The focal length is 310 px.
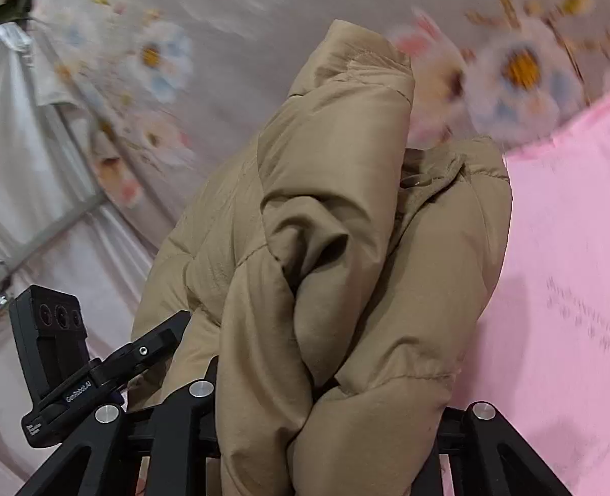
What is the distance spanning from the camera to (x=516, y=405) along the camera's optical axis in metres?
0.19

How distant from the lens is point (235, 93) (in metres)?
0.51

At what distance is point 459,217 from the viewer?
89 mm

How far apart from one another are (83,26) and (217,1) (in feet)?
1.25

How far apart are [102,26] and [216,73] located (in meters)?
0.32

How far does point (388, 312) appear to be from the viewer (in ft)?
0.25

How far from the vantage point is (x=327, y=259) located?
0.07 m

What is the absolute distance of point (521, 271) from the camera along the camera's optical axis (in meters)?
0.28

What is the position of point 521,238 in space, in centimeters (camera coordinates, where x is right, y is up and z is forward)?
(26.0, 1.3, 31.1)

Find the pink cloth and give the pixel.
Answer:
(594, 241)

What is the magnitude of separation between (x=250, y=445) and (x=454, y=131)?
1.727 feet

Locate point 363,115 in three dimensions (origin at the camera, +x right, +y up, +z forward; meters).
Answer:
(0.017, 0.039, 0.086)

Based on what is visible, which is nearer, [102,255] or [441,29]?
[441,29]

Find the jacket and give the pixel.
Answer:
[340, 165]

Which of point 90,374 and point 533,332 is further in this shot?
point 533,332

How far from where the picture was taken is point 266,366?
0.07m

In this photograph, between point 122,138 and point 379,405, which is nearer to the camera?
point 379,405

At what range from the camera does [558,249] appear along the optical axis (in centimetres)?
26.1

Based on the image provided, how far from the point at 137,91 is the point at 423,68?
570 millimetres
